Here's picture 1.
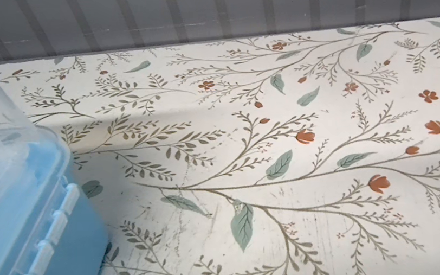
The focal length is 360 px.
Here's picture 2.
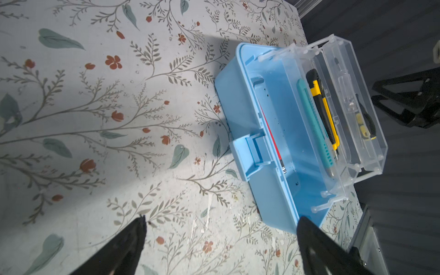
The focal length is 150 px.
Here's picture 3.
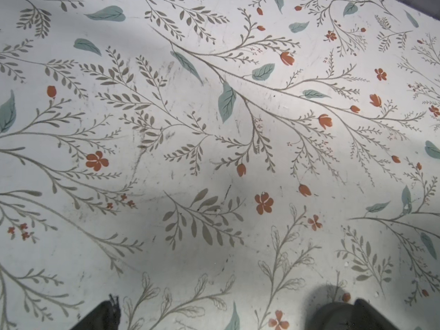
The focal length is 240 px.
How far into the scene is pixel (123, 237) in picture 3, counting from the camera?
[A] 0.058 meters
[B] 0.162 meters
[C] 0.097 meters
B
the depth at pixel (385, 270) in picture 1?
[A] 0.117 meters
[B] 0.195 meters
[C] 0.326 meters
B
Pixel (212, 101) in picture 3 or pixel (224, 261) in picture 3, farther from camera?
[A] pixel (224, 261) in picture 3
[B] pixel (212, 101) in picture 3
B
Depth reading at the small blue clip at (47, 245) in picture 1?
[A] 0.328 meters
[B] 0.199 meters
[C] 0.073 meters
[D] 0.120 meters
B
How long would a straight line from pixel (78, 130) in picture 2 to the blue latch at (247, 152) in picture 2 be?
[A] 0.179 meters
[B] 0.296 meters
A
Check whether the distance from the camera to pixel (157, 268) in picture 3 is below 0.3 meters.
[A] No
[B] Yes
B
